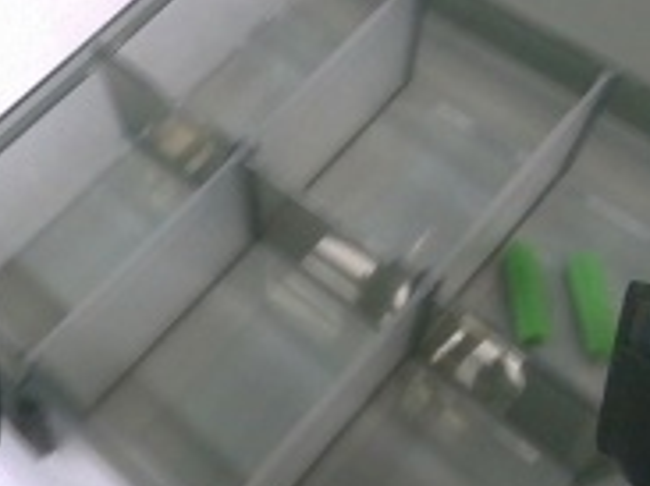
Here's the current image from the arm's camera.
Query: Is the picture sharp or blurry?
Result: The picture is blurry, with soft edges throughout.
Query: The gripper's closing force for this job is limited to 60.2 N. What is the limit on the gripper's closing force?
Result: 60.2 N
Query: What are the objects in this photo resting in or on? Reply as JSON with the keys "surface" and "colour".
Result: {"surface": "tray divided into compartments", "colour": "grey"}
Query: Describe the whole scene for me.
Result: A grey tray split into compartments by thin dividers fills most of the view, seen at a slant from above. Two green stick-like pieces lie side by side in a compartment on the right, and the other visible compartments look empty. Part of a dark object shows at the right edge.
Query: How do the open grey compartment box near (325, 299) and pixel (158, 264) compare, which is closer to the camera?
Result: pixel (158, 264)
